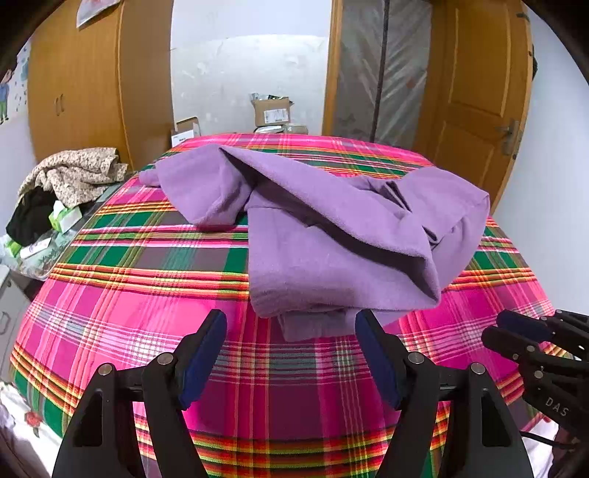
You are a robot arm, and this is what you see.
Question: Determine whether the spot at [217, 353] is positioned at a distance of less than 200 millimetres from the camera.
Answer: Yep.

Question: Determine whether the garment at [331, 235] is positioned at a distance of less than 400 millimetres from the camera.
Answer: Yep.

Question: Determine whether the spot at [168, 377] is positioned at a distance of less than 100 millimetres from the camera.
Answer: Yep.

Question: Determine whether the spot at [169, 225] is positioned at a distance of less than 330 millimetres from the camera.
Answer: Yep.

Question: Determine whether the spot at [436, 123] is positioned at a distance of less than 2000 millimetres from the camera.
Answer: Yep.

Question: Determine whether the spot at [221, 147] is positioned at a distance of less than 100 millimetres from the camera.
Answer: Nope.

